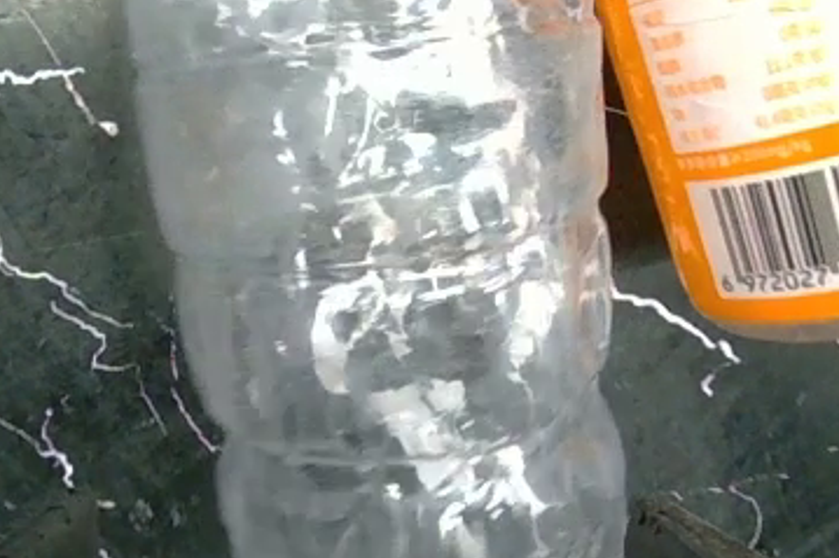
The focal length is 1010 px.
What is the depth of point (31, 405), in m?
0.170
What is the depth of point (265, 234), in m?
0.128
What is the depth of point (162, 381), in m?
0.175
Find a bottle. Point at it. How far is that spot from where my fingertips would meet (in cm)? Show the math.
Where the fingertips would meet: pixel (355, 520), depth ≈ 14.9 cm
Bottle: pixel (365, 40), depth ≈ 12.1 cm
Forward = object depth - fingertip depth = 12.1 - 14.9 = -2.8 cm
Right of the fingertips ≈ 0.2 cm
Down from the fingertips ≈ -6.1 cm
Straight-line distance = √(forward² + right² + down²) = √((-2.8)² + 0.2² + (-6.1)²) = 6.7 cm
